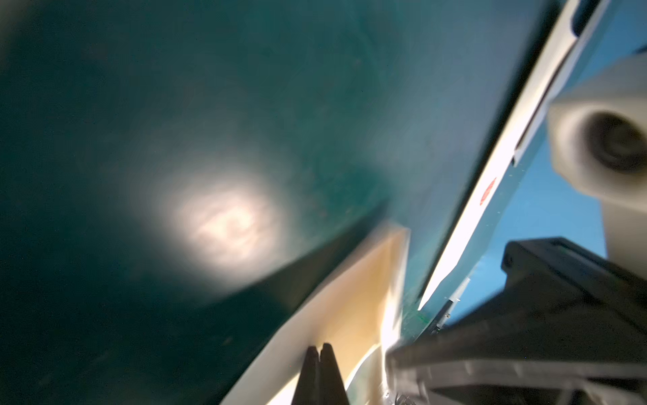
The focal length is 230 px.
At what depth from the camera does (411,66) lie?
0.06m

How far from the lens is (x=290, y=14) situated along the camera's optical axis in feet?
0.11

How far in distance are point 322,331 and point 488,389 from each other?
2.96 inches

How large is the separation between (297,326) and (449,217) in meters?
0.14

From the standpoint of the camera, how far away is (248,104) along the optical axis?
0.116 feet

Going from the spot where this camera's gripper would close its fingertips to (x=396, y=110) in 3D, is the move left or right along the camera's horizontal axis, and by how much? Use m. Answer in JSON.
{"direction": "right", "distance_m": 0.021}

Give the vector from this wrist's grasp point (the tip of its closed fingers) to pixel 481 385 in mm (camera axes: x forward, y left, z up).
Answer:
(1, -69, -17)

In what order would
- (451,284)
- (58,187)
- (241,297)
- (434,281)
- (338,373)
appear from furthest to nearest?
(451,284) > (434,281) > (338,373) > (241,297) > (58,187)

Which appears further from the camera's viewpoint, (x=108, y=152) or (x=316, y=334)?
(x=316, y=334)

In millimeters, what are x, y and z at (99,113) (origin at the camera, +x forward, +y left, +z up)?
(25, 24, 11)

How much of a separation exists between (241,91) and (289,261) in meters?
0.04

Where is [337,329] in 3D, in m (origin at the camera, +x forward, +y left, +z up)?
(0.099, -0.008, -0.046)

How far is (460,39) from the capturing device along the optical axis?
0.219 ft

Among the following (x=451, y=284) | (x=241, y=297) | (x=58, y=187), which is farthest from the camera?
(x=451, y=284)

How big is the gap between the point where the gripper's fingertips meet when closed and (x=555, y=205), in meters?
0.62

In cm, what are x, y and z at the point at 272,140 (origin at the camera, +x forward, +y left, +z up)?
(4.1, 0.9, 1.3)

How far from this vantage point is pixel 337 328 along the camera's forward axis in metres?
0.10

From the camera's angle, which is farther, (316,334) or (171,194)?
(316,334)

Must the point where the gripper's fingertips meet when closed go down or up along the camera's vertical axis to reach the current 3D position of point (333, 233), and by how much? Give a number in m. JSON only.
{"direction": "up", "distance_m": 0.046}

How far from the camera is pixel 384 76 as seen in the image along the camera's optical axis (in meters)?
0.05

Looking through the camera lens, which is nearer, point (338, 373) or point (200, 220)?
point (200, 220)

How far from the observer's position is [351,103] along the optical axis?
5.0 cm

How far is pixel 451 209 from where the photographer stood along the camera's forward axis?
15.8cm

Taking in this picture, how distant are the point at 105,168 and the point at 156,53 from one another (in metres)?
0.01

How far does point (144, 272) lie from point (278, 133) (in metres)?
0.03

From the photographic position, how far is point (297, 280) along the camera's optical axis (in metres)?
0.07
